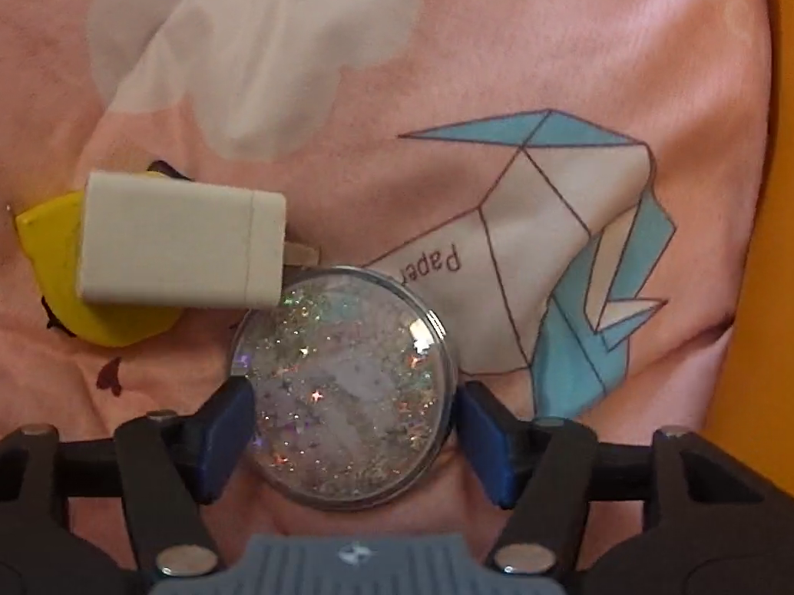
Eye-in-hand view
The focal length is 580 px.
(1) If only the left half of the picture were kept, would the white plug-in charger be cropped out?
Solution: no
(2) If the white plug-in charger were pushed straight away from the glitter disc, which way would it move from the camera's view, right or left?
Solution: left
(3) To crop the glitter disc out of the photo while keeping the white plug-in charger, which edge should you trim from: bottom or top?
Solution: bottom
